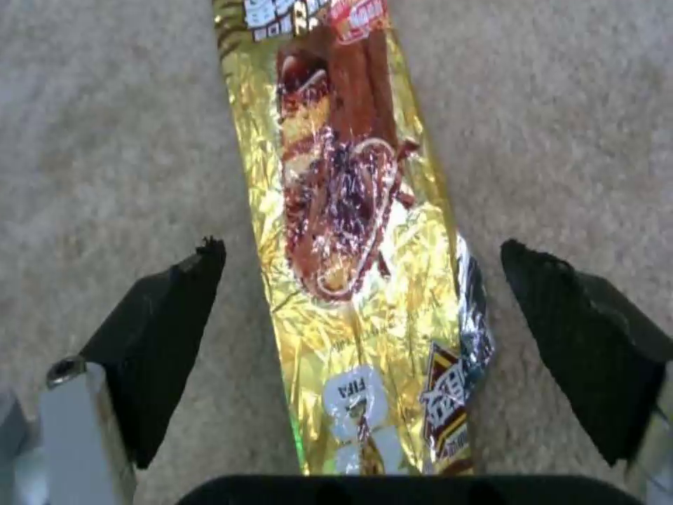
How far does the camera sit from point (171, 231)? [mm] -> 146mm, roughly.
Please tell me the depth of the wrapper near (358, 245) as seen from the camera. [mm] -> Estimated at 125mm.
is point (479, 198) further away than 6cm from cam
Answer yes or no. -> Yes.
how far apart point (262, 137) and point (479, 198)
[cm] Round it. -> roughly 9cm
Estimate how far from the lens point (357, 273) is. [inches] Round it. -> The camera is 5in from point (357, 273).
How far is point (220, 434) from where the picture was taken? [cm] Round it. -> Depth: 13cm.
